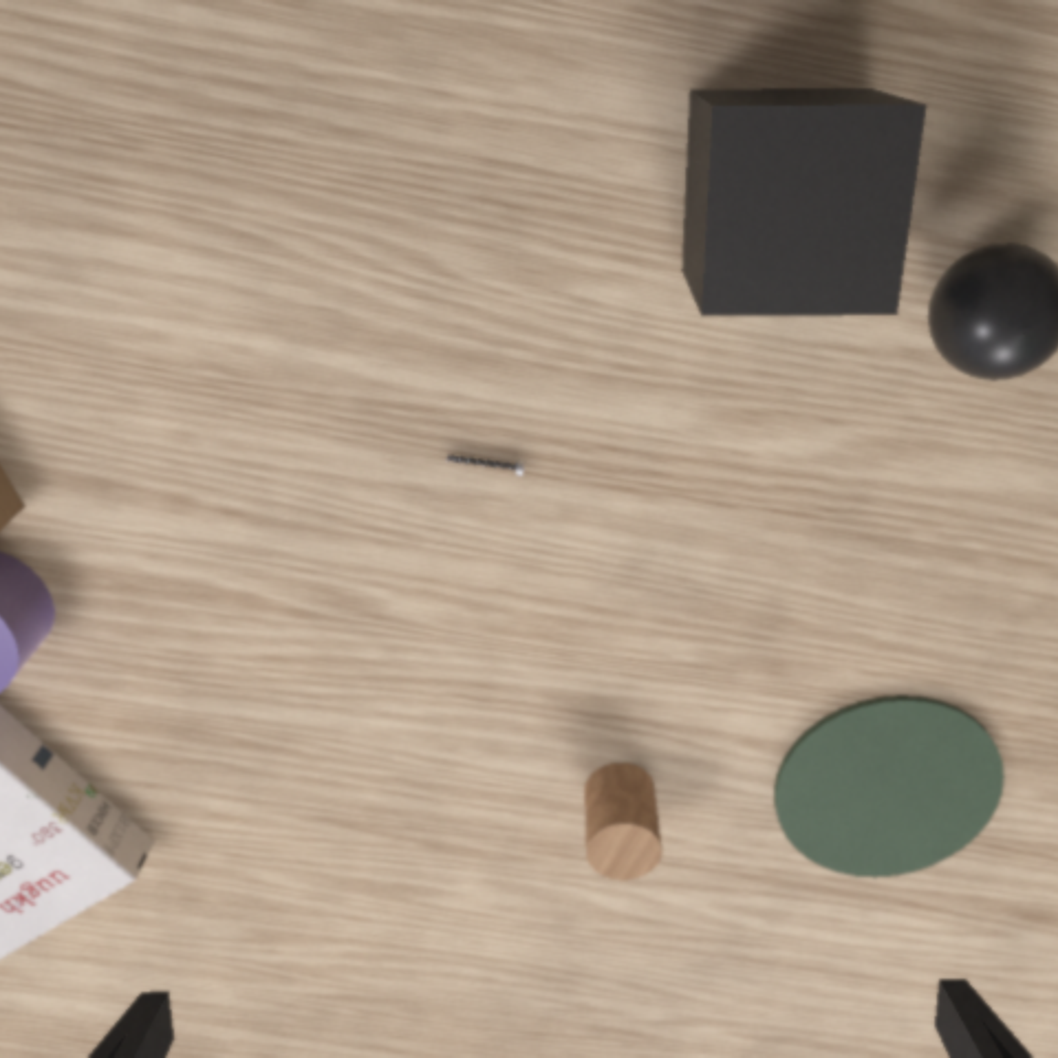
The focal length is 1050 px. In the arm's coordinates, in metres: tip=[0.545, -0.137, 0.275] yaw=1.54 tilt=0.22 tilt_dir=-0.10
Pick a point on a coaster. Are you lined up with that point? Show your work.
Coaster: at (889, 785)
Spot straight below the gripper: (560, 362)
Gap right in the image ≈ 0.127 m
Gap up in the image ≈ -0.171 m
Image right, in the arm's axes = (cos(yaw), sin(yaw)) = (cos(1.54), sin(1.54)) = (0.031, 1.000)
Image up, in the arm's axes = (-sin(yaw), cos(yaw)) = (-1.000, 0.031)
Move = gap right × image right + gap up × image up = 0.127 × (0.031, 1.000) + (-0.171) × (-1.000, 0.031) = (0.175, 0.122) m
New position = tip + move = (0.545, -0.137) + (0.175, 0.122) = (0.720, -0.015) m
Distance to move = √(0.175² + 0.122²) = 0.213 m
Lined up (within 0.02 m)? 0.213 ≥ 0.02, so no
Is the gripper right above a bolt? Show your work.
Bolt: at (490, 463)
Spot straight below the gripper: (560, 362)
Gap right in the image ≈ -0.024 m
Gap up in the image ≈ -0.034 m
Image right, in the arm's axes = (cos(yaw), sin(yaw)) = (cos(1.54), sin(1.54)) = (0.031, 1.000)
Image up, in the arm's axes = (-sin(yaw), cos(yaw)) = (-1.000, 0.031)
Move = gap right × image right + gap up × image up = -0.024 × (0.031, 1.000) + (-0.034) × (-1.000, 0.031) = (0.033, -0.025) m
New position = tip + move = (0.545, -0.137) + (0.033, -0.025) = (0.578, -0.162) m
Distance to move = √(0.033² + (-0.025)²) = 0.041 m
Lined up (within 0.02 m)? 0.041 ≥ 0.02, so no
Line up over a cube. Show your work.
Cube: at (799, 199)
Spot straight below the gripper: (560, 362)
Gap right in the image ≈ 0.060 m
Gap up in the image ≈ 0.059 m
Image right, in the arm's axes = (cos(yaw), sin(yaw)) = (cos(1.54), sin(1.54)) = (0.031, 1.000)
Image up, in the arm's axes = (-sin(yaw), cos(yaw)) = (-1.000, 0.031)
Move = gap right × image right + gap up × image up = 0.060 × (0.031, 1.000) + 0.059 × (-1.000, 0.031) = (-0.057, 0.062) m
New position = tip + move = (0.545, -0.137) + (-0.057, 0.062) = (0.488, -0.075) m
Distance to move = √((-0.057)² + 0.062²) = 0.084 m
Lined up already (within 0.02 m)? 0.084 ≥ 0.02, so no
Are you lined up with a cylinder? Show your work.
Cylinder: at (622, 821)
Spot straight below the gripper: (560, 362)
Gap right in the image ≈ 0.022 m
Gap up in the image ≈ -0.162 m
Image right, in the arm's axes = (cos(yaw), sin(yaw)) = (cos(1.54), sin(1.54)) = (0.031, 1.000)
Image up, in the arm's axes = (-sin(yaw), cos(yaw)) = (-1.000, 0.031)
Move = gap right × image right + gap up × image up = 0.022 × (0.031, 1.000) + (-0.162) × (-1.000, 0.031) = (0.163, 0.017) m
New position = tip + move = (0.545, -0.137) + (0.163, 0.017) = (0.708, -0.120) m
Distance to move = √(0.163² + 0.017²) = 0.164 m
Lined up (within 0.02 m)? 0.164 ≥ 0.02, so no
